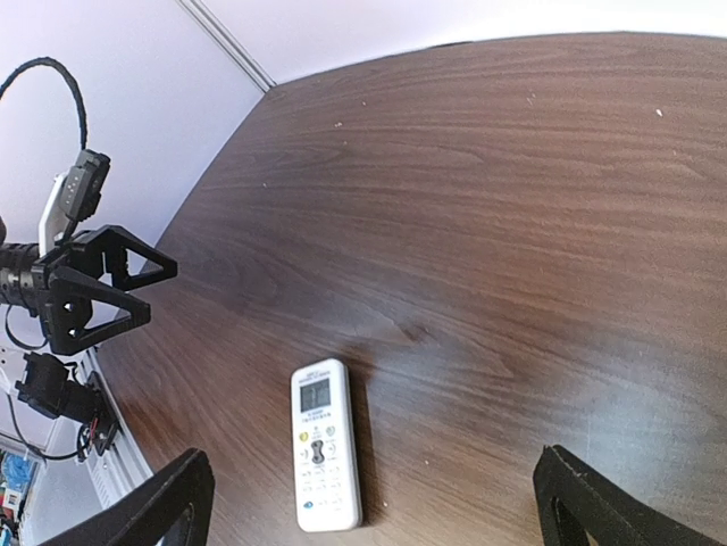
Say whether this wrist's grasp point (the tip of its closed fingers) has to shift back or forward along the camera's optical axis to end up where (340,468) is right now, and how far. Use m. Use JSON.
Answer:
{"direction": "forward", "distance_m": 0.149}

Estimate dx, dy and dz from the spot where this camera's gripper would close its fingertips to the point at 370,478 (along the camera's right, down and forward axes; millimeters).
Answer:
(0, 93, 157)

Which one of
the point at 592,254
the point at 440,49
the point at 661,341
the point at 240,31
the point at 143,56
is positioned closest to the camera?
the point at 661,341

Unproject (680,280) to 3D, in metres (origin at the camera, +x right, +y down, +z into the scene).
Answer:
(0.210, 0.006, 0.201)

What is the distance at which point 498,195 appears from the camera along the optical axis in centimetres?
32.0

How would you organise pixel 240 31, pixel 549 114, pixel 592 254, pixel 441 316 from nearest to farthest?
1. pixel 592 254
2. pixel 441 316
3. pixel 549 114
4. pixel 240 31

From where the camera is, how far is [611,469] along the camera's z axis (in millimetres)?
173

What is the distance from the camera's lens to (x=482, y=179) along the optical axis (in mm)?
338

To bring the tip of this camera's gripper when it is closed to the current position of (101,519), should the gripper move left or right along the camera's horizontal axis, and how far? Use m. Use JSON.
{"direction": "left", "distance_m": 0.056}

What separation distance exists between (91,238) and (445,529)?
0.356 m

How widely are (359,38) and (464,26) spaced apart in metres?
0.211

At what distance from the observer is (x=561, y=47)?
0.379m

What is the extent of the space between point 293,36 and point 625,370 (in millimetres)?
806

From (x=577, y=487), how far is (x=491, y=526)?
162 mm

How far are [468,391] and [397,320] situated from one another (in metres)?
0.087

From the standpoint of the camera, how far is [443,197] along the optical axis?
351 mm

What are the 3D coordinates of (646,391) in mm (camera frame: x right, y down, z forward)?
(169, 73, 184)

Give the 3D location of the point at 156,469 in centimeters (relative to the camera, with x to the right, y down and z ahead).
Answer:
(-25.3, 23.5, 36.9)

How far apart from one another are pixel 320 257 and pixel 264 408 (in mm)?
163

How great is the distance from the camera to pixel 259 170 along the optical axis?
0.591 metres

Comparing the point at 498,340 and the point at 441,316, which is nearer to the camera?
the point at 498,340

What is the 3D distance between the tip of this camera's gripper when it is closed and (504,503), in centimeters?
15.8

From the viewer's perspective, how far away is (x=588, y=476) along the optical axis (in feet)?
0.235

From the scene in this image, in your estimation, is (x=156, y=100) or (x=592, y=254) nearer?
(x=592, y=254)

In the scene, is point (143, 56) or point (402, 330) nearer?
point (402, 330)

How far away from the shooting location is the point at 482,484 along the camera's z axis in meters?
0.210

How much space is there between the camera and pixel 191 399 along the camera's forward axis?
39.5cm
